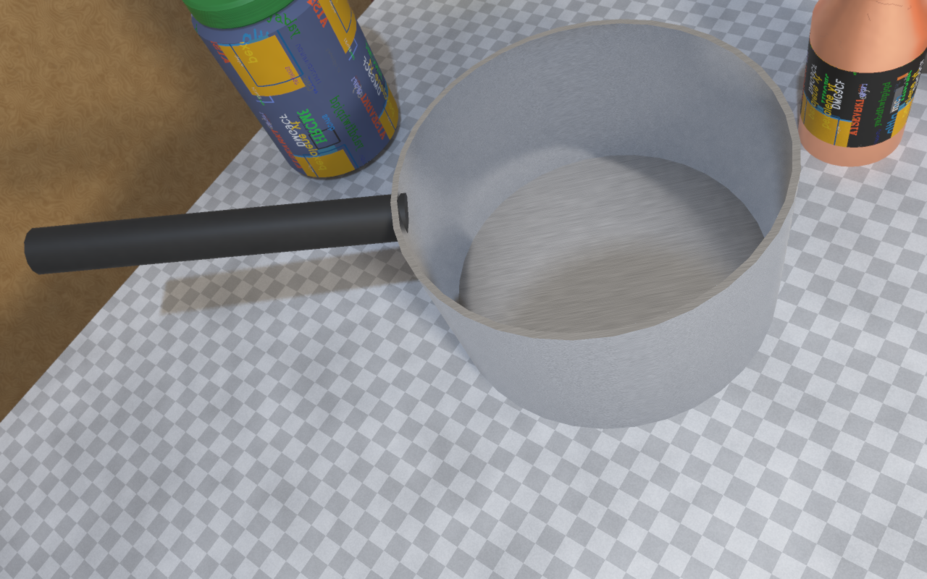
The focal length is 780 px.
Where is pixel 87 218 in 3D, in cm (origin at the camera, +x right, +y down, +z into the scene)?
(-36.3, -6.8, 75.4)

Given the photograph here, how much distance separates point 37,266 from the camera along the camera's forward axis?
353 millimetres

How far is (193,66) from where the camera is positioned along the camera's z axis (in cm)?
78.4

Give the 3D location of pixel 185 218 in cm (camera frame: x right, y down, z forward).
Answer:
(-12.5, -3.2, 35.0)

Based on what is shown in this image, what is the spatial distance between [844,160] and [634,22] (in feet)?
0.439

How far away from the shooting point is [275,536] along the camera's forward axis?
380mm

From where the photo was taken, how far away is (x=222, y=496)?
1.312ft

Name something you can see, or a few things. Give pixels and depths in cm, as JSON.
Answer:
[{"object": "pot", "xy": [557, 219], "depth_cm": 42.8}]

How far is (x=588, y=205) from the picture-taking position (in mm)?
428

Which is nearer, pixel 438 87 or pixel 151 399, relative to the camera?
pixel 151 399

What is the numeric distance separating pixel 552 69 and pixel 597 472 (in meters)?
0.197

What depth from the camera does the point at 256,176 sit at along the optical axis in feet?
1.698

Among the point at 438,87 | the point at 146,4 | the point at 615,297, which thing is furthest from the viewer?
the point at 146,4

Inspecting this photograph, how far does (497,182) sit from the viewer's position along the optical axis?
433mm

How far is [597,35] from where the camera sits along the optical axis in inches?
14.65

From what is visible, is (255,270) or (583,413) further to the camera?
(255,270)

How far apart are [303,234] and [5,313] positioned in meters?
0.519

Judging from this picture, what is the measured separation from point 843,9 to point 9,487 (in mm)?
491
